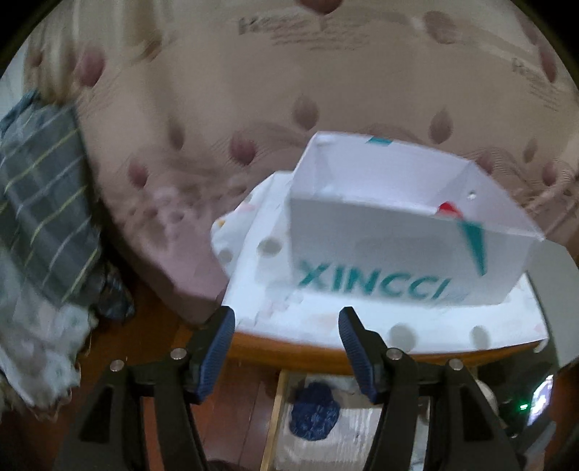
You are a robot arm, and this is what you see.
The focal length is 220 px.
Ranking the point at (424,137) and the point at (320,71) by depth, the farther comes out as the point at (424,137).
From where the picture was taken, the point at (284,135) is about 44 centimetres away.
Of the point at (366,117) and the point at (264,322), the lower depth value goes to the point at (264,322).
